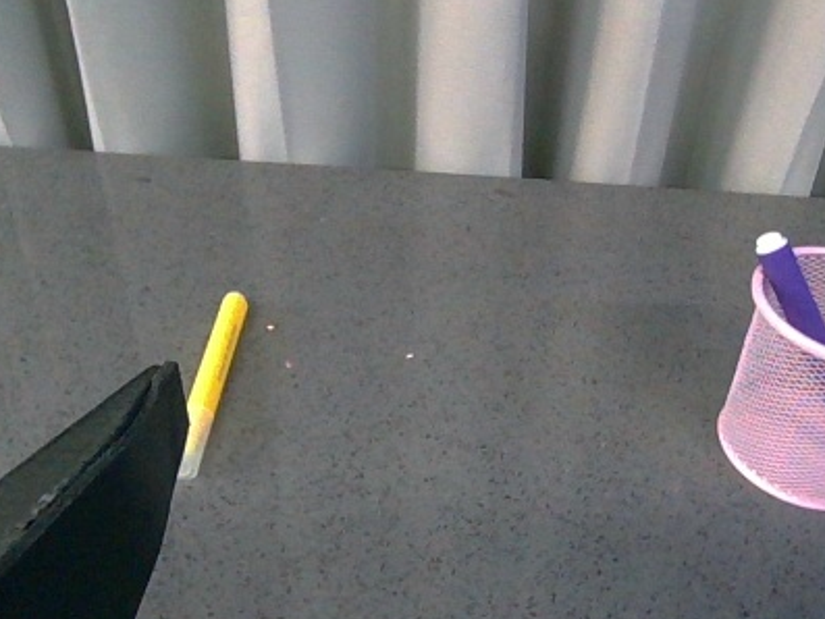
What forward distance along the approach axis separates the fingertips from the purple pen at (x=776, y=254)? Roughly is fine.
Approximately 10 inches.
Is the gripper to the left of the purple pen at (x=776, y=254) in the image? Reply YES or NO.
YES
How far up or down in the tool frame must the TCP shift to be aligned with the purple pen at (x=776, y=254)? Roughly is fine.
5 inches down.
